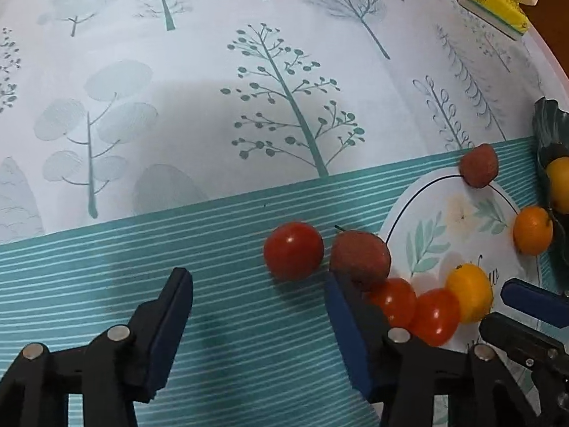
Not the length, the width: how wide is the red tomato at column 293, row 251? (Unit: cm) Return JSON.
Answer: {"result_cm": 2.7}
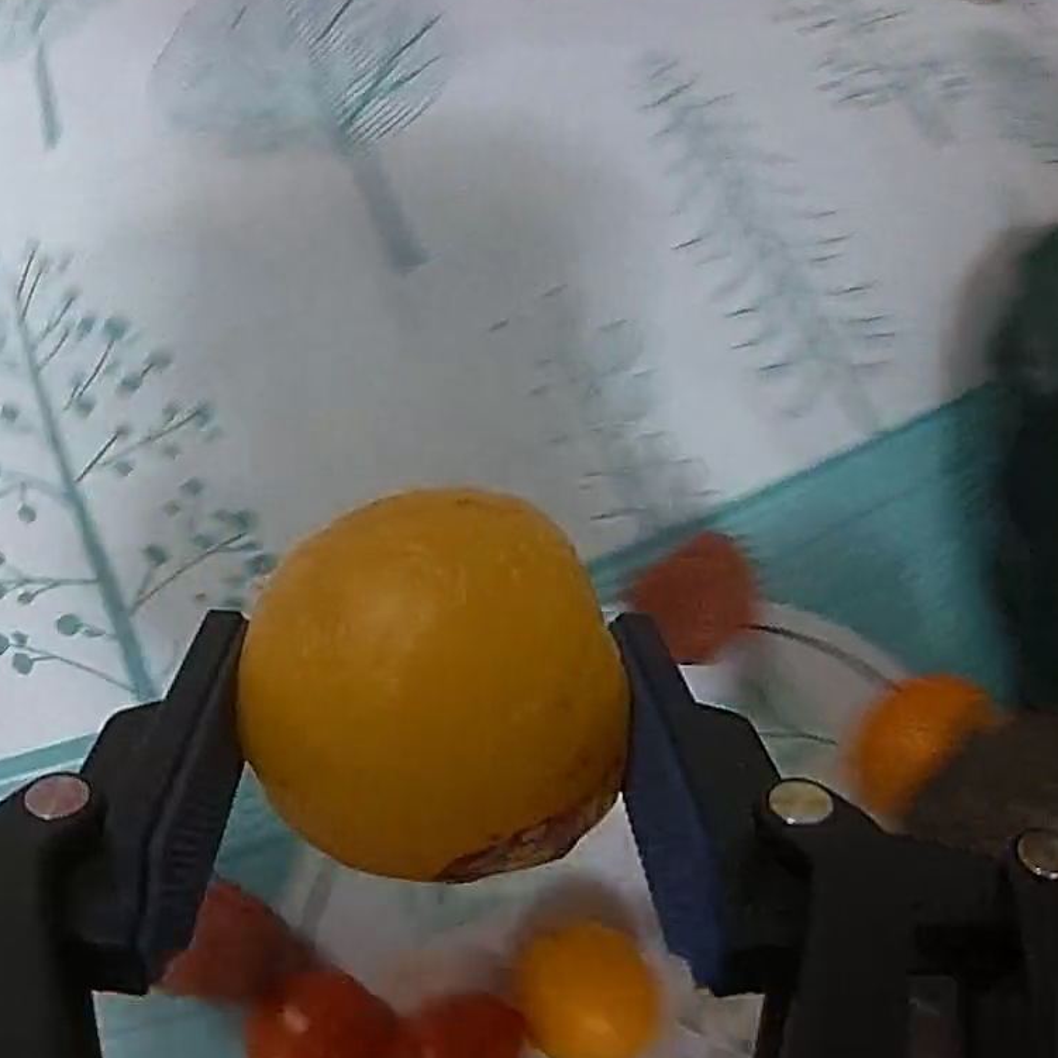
Not the length, the width: how wide is the big orange at column 433, row 679? (Unit: cm) Return JSON.
Answer: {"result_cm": 4.7}
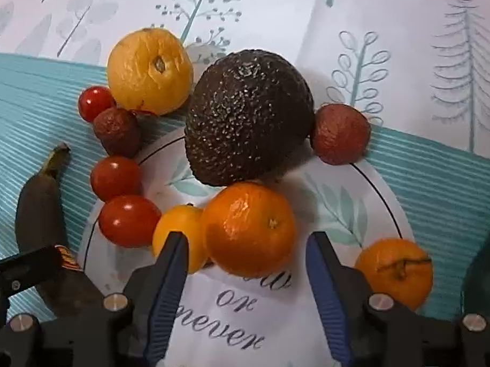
Not the length, the width: how wide is the avocado at column 250, row 116? (Unit: cm) Return JSON.
Answer: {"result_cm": 6.2}
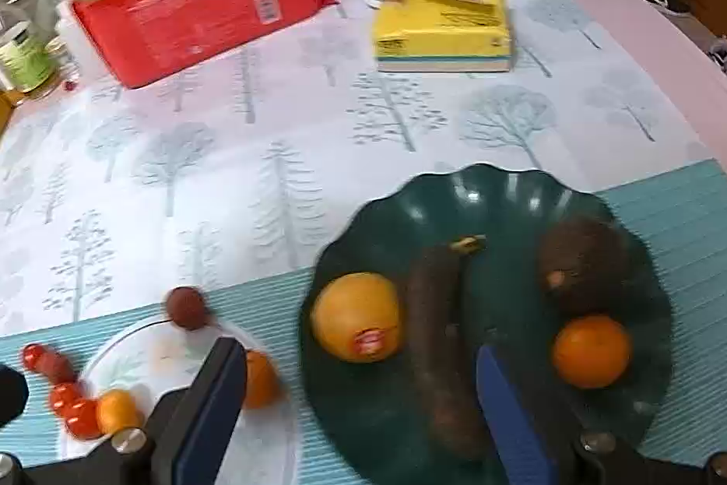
Not the length, the width: how wide is the yellow fruit at column 357, row 310? (Unit: cm) Return JSON.
Answer: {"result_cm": 5.2}
